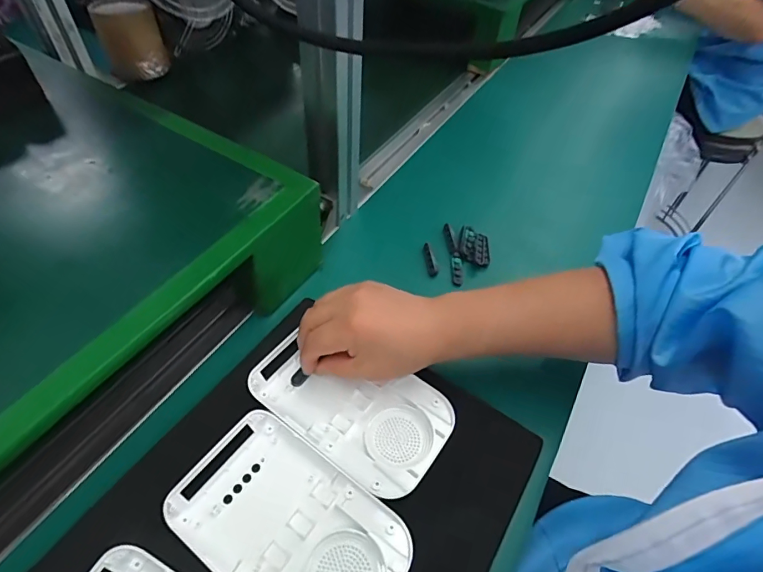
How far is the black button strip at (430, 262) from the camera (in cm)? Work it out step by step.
Edge pixels: (426, 242), (434, 277)
Physical span ≈ 3.9 cm
Apparent span = √((434 − 426)² + (277 − 242)²) = 36 px
Focal length ≈ 440 px
Depth = focal length × physical span / apparent span = 440 × 3.9 / 36 = 47.7 cm
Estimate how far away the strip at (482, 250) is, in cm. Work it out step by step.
Edge pixels: (481, 233), (481, 267)
Physical span ≈ 3.8 cm
Apparent span = 267 − 233 = 34 px
Depth = focal length × physical span / apparent span = 440 × 3.8 / 34 = 49.2 cm
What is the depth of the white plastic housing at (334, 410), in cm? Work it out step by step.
Edge pixels: (279, 344), (431, 465)
Physical span ≈ 15.7 cm
Apparent span = √((431 − 279)² + (465 − 344)²) = 194 px
Depth = focal length × physical span / apparent span = 440 × 15.7 / 194 = 35.6 cm
